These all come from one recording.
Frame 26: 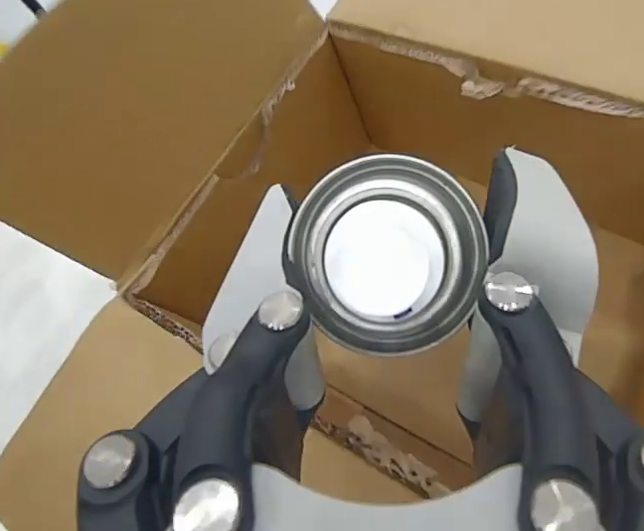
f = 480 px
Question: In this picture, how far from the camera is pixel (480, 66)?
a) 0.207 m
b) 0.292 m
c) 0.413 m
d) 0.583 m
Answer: b

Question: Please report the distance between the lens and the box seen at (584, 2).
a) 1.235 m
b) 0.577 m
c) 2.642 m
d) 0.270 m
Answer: d

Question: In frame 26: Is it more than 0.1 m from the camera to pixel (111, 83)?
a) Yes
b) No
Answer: a

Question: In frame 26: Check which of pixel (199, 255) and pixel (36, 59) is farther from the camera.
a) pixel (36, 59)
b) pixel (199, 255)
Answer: b

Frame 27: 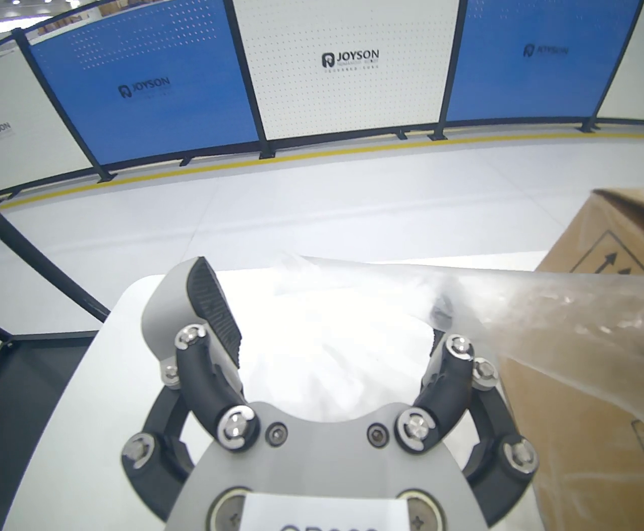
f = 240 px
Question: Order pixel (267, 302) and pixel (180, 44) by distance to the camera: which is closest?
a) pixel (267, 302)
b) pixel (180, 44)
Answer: a

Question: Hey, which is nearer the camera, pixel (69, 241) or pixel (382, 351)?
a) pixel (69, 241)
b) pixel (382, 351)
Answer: b

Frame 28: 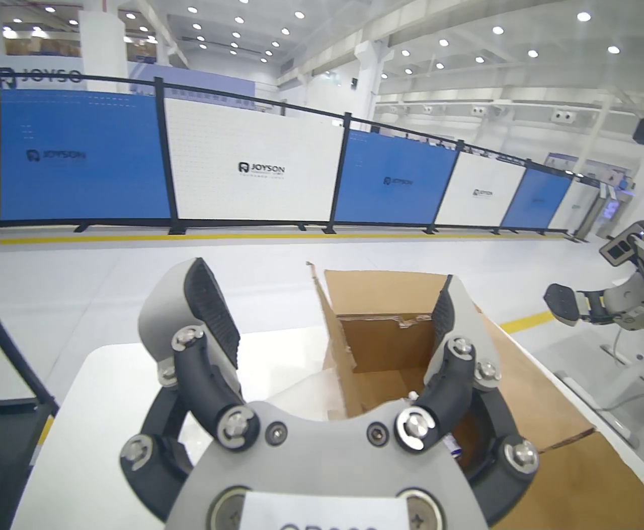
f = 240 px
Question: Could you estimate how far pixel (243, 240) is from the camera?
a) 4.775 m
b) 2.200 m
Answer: b

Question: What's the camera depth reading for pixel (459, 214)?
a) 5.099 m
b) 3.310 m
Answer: b

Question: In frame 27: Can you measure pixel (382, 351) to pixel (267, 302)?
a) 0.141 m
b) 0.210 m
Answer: a

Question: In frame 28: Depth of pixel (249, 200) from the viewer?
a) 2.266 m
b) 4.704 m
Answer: a

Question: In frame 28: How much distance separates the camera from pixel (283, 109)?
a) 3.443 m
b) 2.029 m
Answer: b

